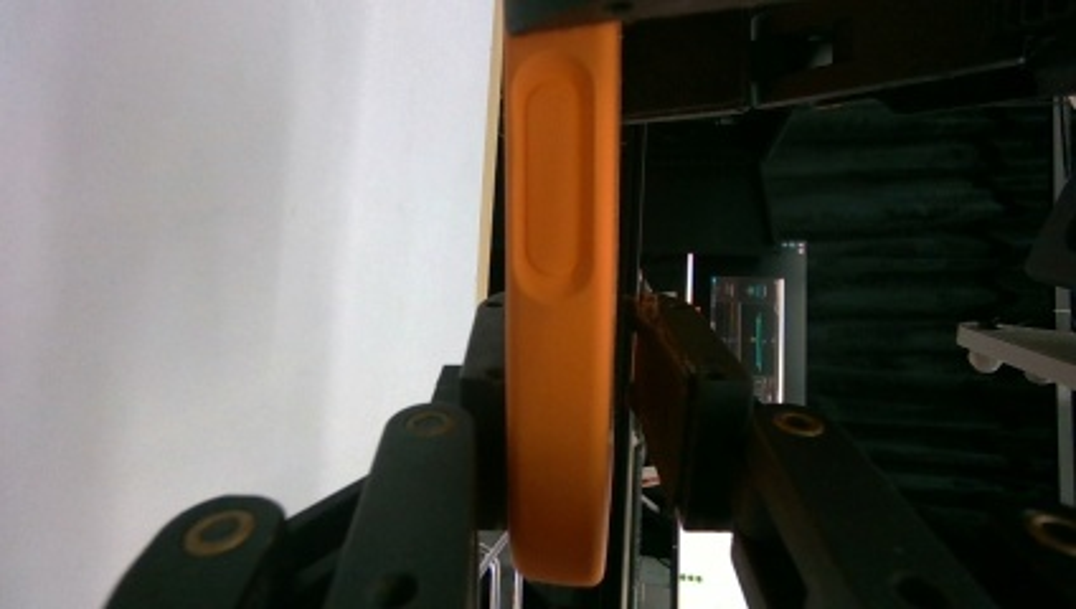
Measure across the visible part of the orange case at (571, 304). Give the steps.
True span ≈ 1.2 cm
Opposite edges: (508, 304), (615, 304)
Span in pixels = 615 - 508 = 107 px
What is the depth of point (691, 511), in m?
0.07
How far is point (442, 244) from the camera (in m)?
0.39
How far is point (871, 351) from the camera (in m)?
2.01
